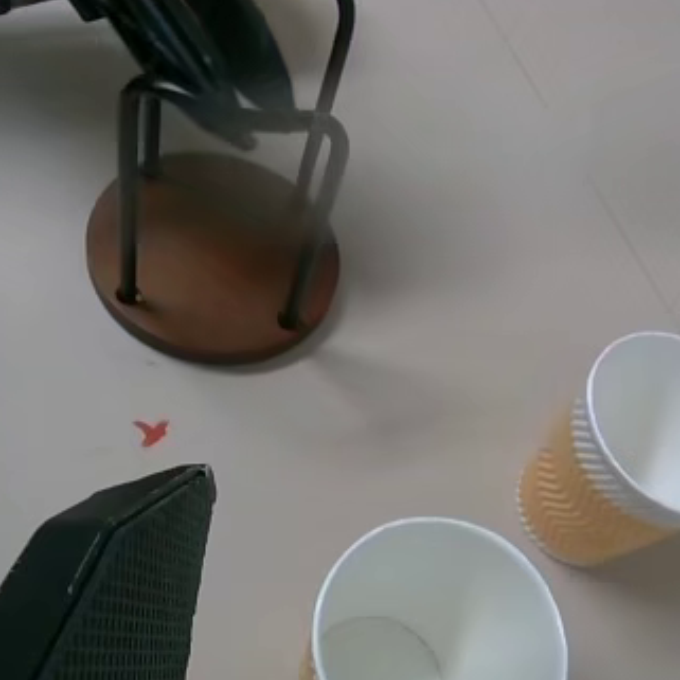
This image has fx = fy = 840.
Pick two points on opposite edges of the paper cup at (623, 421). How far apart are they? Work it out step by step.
True size ≈ 6.8 cm
Edge pixels: (598, 359), (668, 534)
Apparent size = √((668 − 598)² + (534 − 359)²) = 188 px
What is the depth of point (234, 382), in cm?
33.6
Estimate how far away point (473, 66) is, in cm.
47.6
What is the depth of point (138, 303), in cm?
33.3
